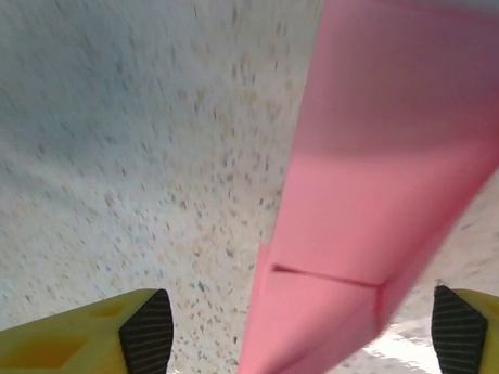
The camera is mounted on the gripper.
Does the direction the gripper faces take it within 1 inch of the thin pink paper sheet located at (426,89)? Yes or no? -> No
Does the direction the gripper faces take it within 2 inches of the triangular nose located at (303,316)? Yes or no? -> No
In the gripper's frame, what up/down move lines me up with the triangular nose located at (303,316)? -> Down 2.6 inches
